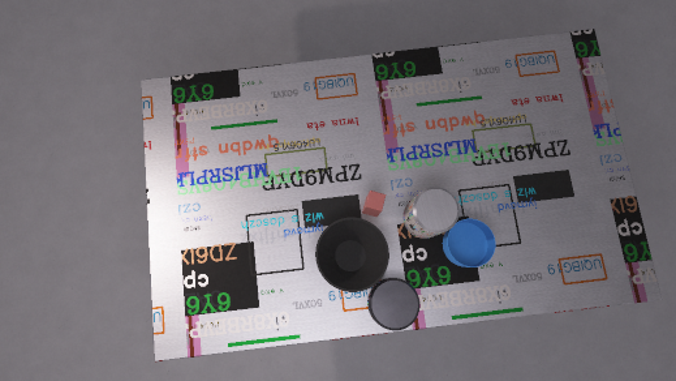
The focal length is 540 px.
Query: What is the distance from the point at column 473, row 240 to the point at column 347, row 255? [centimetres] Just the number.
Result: 22.3
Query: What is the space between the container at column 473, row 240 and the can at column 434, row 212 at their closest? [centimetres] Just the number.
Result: 0.7
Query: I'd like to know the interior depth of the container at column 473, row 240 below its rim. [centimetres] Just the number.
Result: 3.6
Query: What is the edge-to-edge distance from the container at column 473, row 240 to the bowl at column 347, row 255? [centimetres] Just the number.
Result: 10.3
